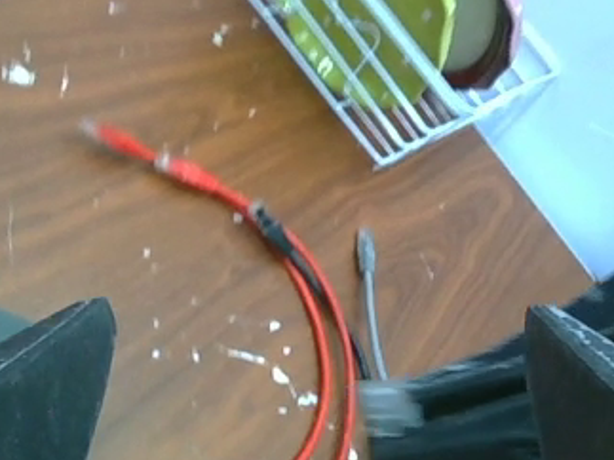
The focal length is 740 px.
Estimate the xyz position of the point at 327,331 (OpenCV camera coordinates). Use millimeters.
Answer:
(15, 71, 526)

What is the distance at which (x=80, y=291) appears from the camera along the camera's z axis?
0.437 m

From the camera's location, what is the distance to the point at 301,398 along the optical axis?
1.596ft

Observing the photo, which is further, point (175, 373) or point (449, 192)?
point (449, 192)

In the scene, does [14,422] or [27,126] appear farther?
[27,126]

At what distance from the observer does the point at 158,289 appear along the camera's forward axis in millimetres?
467

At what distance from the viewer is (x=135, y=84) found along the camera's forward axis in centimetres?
54.4

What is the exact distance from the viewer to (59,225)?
0.451m

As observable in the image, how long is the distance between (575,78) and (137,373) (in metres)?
0.583

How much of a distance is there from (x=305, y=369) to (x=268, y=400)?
0.040 meters

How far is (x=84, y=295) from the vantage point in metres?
0.437

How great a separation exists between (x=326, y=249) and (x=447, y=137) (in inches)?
9.98

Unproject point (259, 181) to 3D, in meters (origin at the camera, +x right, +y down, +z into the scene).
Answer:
(-0.035, -0.037, 0.566)

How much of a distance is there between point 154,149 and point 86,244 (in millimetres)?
98

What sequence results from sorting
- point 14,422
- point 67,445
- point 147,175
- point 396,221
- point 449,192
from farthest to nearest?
1. point 449,192
2. point 396,221
3. point 147,175
4. point 67,445
5. point 14,422

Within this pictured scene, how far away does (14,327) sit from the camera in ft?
1.241

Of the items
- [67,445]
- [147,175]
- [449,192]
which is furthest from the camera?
[449,192]

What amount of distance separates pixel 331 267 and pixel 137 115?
18.0cm

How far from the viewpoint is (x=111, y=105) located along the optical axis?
1.710ft

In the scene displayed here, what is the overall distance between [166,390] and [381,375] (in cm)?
16.9

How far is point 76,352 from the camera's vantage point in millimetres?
132

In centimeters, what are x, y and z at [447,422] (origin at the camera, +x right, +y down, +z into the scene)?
(3.8, 5.2, 20.0)

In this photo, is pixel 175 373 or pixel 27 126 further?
pixel 27 126
